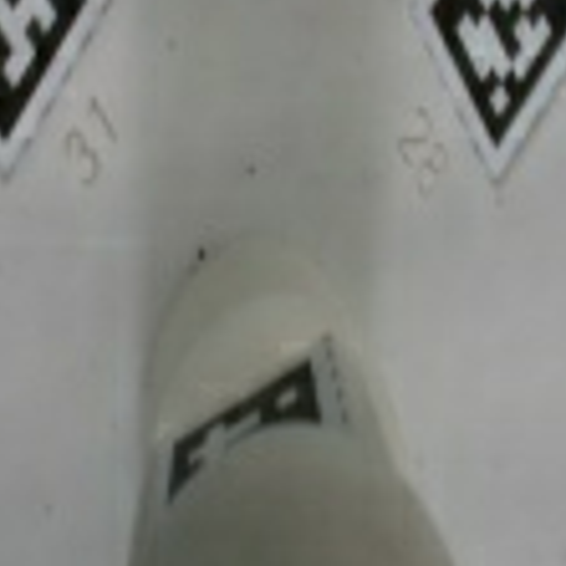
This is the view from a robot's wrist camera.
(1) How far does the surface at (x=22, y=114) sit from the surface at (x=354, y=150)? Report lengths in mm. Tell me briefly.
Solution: Just about 58 mm.
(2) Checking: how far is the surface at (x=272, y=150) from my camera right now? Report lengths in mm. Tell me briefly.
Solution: Its depth is about 143 mm.
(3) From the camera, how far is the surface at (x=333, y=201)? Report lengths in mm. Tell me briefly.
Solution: The surface at (x=333, y=201) sits about 146 mm away.
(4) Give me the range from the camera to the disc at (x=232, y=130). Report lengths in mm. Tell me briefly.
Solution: I'd say 141 mm.
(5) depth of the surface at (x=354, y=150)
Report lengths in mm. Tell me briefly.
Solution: Looks like 145 mm.
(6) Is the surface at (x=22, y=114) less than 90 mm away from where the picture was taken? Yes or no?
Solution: no
